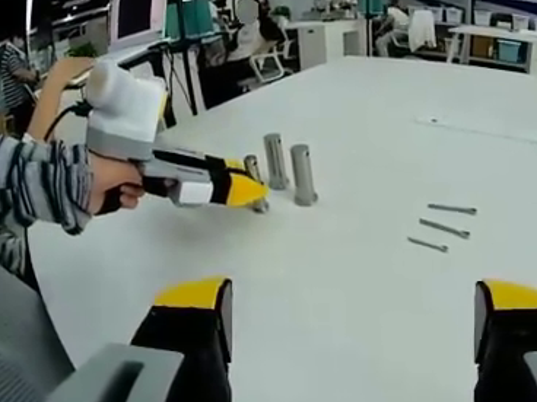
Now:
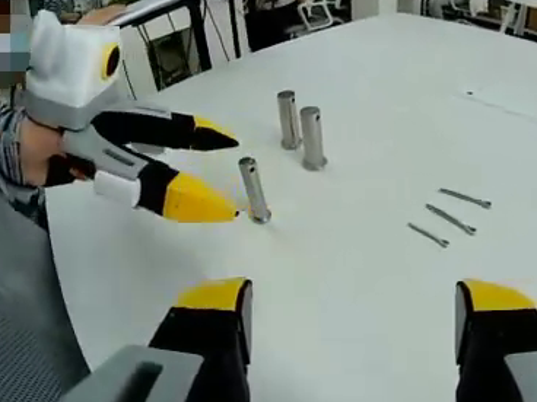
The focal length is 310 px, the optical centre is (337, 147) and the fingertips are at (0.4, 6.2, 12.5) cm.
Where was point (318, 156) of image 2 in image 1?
[310, 192]
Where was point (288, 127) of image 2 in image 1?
[275, 169]
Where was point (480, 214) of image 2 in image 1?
[469, 221]
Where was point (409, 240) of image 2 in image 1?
[410, 252]
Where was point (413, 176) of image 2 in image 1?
[398, 198]
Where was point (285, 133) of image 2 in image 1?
[272, 175]
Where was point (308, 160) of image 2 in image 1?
[300, 197]
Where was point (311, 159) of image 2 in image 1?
[303, 195]
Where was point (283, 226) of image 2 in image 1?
[284, 254]
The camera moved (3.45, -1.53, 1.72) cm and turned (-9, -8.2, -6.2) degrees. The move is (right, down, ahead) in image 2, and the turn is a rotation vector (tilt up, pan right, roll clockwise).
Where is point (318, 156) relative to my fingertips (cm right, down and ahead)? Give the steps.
In image 1: (310, 192)
Lens distortion: small
Without the rotation = (310, 192) rotated by (9, 8.2, 6.2) degrees = (352, 142)
Parallax in x = 352 − 318 = 34 px
Pixels from centre = 352 − 337 = 15 px
Depth = (focal length × move right − pixels from centre × move ahead) / parallax = (310 × 3.45 − 15 × 1.72) / 34 = (1069.5 − 25.8) / 34 = 1043.7 / 34 = 30.7 cm
Right of the camera = (x − centre x) × depth / focal length = (318 − 337) × 30.7 / 310 = -1.9 cm
Down from the camera = (y − centre y) × depth / focal length = (156 − 147) × 30.7 / 310 = 0.9 cm
Offset = (right, down, depth) − fingertips = (-1.9, 0.9, 30.7) − (0.4, 6.2, 12.5) = (-2.3, -5.3, 18.2) cm
Between the fingers? no
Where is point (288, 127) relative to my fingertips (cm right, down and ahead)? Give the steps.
In image 1: (275, 169)
Lens distortion: small
Without the rotation = (275, 169) rotated by (9, 8.2, 6.2) degrees = (321, 116)
Parallax in x = 321 − 288 = 33 px
Pixels from centre = 321 − 337 = -16 px
Depth = (focal length × move right − pixels from centre × move ahead) / parallax = (310 × 3.45 − (-16) × 1.72) / 33 = (1069.5 − (-27.52)) / 33 = 1097.02 / 33 = 33.2 cm
Right of the camera = (x − centre x) × depth / focal length = (288 − 337) × 33.2 / 310 = -5.2 cm
Down from the camera = (y − centre y) × depth / focal length = (127 − 147) × 33.2 / 310 = -2.1 cm
Offset = (right, down, depth) − fingertips = (-5.2, -2.1, 33.2) − (0.4, 6.2, 12.5) = (-5.6, -8.3, 20.7) cm
Between the fingers? no
